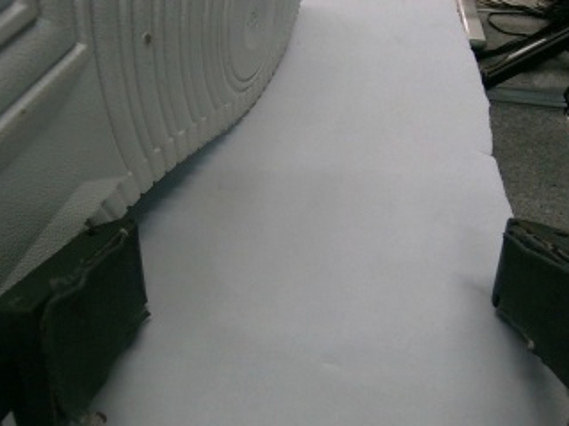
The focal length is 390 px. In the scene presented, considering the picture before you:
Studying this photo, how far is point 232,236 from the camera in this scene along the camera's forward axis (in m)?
0.115

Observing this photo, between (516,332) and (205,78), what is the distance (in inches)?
4.17

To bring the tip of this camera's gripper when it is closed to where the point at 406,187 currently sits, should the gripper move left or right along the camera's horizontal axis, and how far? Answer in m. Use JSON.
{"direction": "right", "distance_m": 0.032}

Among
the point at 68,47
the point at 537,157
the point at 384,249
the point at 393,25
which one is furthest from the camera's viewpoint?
the point at 537,157

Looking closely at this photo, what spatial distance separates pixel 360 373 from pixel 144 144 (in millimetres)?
76

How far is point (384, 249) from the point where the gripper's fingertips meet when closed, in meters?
0.021

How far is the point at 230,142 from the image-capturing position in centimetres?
13.8

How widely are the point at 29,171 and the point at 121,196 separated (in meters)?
0.024

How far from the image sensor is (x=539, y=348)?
0.081 meters

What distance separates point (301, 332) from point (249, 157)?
0.064 meters

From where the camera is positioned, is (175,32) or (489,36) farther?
(489,36)

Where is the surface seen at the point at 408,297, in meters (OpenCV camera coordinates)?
(0.034, 0.023, 0.105)

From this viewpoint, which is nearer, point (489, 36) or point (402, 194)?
point (402, 194)

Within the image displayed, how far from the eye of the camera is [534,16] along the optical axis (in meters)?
1.453

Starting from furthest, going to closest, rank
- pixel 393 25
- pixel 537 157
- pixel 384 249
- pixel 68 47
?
pixel 537 157, pixel 393 25, pixel 384 249, pixel 68 47

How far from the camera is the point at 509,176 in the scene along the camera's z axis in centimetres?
99.5

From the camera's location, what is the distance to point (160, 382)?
0.299 feet

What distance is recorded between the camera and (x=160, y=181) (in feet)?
0.414

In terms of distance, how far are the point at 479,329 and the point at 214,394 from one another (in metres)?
0.069

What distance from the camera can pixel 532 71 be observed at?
1243mm

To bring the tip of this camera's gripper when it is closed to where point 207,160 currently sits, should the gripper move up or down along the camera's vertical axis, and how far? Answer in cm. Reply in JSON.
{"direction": "up", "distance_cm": 2.7}

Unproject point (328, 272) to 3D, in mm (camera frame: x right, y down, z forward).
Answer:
(12, 17, 109)

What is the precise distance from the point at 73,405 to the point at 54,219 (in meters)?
0.033

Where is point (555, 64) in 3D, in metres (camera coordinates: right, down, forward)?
(0.894, -0.490, 1.268)

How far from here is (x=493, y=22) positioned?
1435mm

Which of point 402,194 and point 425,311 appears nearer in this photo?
point 425,311

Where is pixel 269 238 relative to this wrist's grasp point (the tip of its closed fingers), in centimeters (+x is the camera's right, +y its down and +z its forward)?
(-1.3, -0.1, 0.3)
